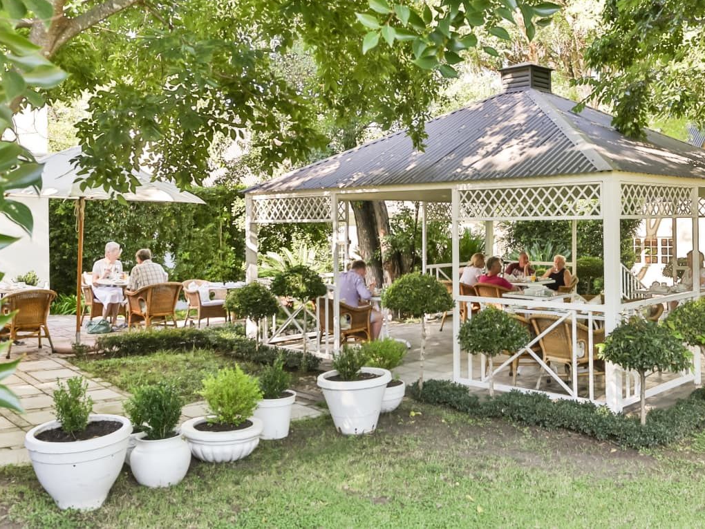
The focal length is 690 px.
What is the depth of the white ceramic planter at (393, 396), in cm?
711.7
